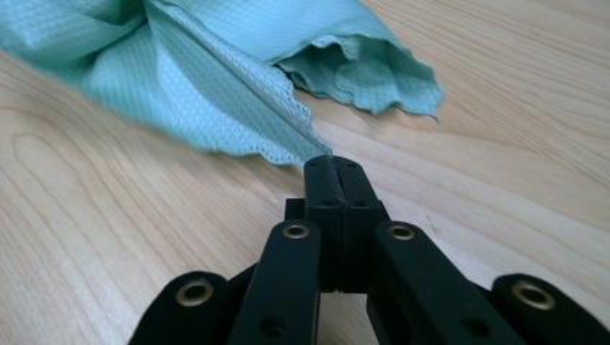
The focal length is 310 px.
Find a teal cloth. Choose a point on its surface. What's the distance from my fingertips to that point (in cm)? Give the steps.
Where the fingertips would meet: pixel (329, 190), depth ≈ 11.2 cm
Teal cloth: pixel (174, 61), depth ≈ 11.7 cm
Ahead = object depth - fingertip depth = 11.7 - 11.2 = 0.5 cm
Right of the fingertips ≈ -5.8 cm
Down from the fingertips ≈ -4.8 cm
Total distance = √(ahead² + right² + down²) = √(0.5² + (-5.8)² + (-4.8)²) = 7.5 cm
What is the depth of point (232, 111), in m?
0.104
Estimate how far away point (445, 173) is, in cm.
11.9
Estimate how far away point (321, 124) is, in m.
0.131
